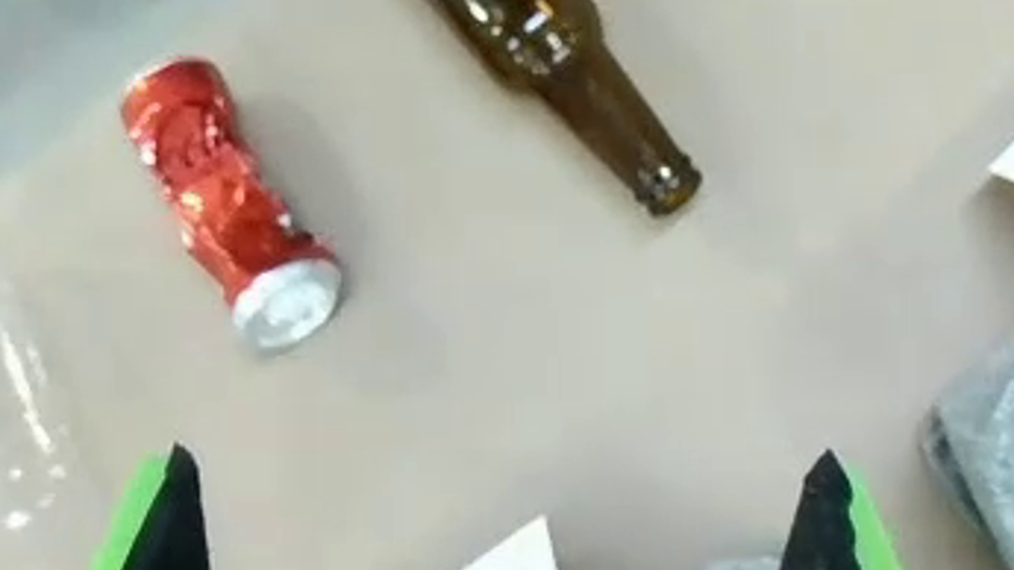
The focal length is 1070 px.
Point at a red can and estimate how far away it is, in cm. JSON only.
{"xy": [233, 201], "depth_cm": 44.3}
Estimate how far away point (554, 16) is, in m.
0.418
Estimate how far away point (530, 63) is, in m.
0.419
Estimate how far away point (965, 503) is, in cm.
34.9
